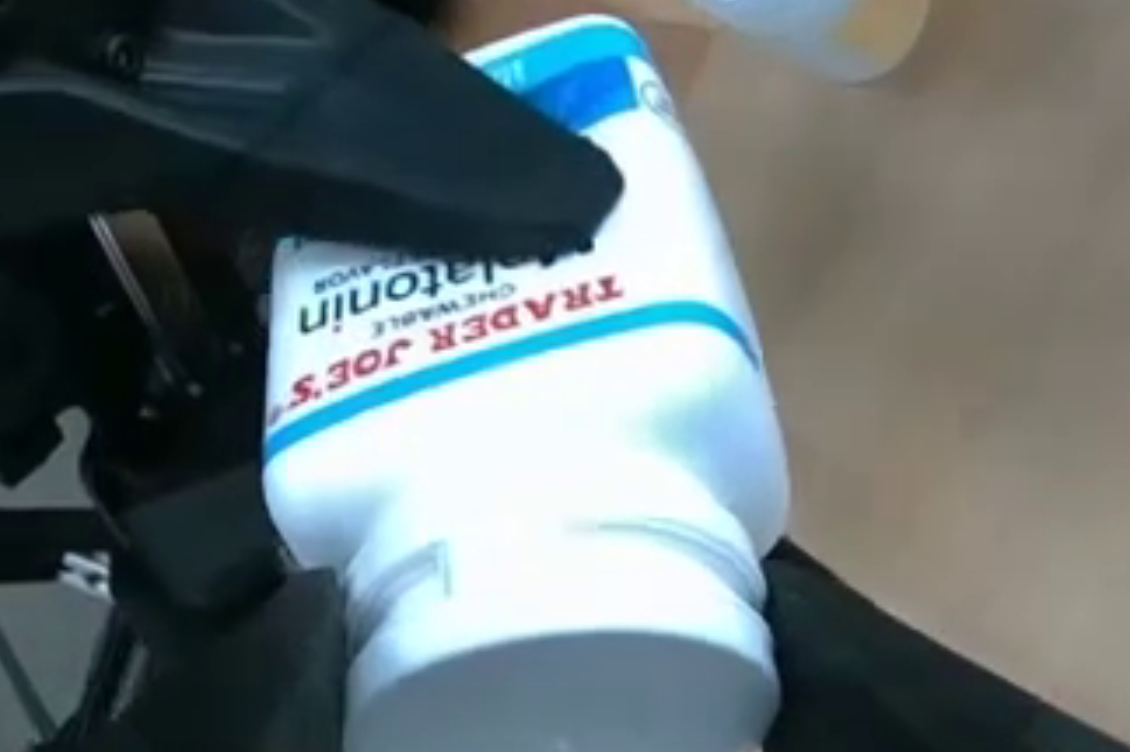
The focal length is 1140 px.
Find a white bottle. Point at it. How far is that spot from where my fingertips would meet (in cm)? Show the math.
Where the fingertips would meet: pixel (558, 612), depth ≈ 10.9 cm
White bottle: pixel (523, 449), depth ≈ 9.8 cm
Ahead = object depth − fingertip depth = 9.8 − 10.9 = -1.1 cm
Right of the fingertips ≈ -0.4 cm
Down from the fingertips ≈ -1.6 cm
Straight-line distance = √(ahead² + right² + down²) = √((-1.1)² + (-0.4)² + (-1.6)²) = 2.0 cm
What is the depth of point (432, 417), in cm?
10.2
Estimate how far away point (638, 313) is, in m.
0.103
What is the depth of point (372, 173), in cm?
11.4
